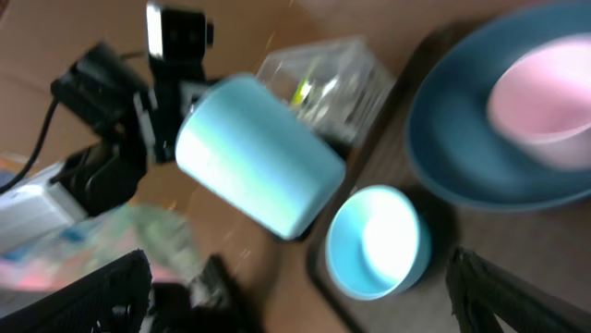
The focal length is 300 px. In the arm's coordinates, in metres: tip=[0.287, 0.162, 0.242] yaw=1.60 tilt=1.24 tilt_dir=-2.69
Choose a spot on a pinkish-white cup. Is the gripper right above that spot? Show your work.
Pinkish-white cup: at (540, 95)
Going straight down, the gripper lands: below the picture
Gap right in the picture ≈ 0.077 m
Gap up in the picture ≈ 0.152 m
Picture right, in the arm's axes = (cos(yaw), sin(yaw)) = (cos(1.60), sin(1.60)) = (-0.029, 1.000)
Picture up, in the arm's axes = (-sin(yaw), cos(yaw)) = (-1.000, -0.029)
Move = gap right × picture right + gap up × picture up = 0.077 × (-0.029, 1.000) + 0.152 × (-1.000, -0.029) = (-0.154, 0.073) m
New position = tip + move = (0.287, 0.162) + (-0.154, 0.073) = (0.133, 0.235) m
Length of the move = √((-0.154)² + 0.073²) = 0.170 m
Lined up (within 0.02 m)? 0.170 ≥ 0.02, so no
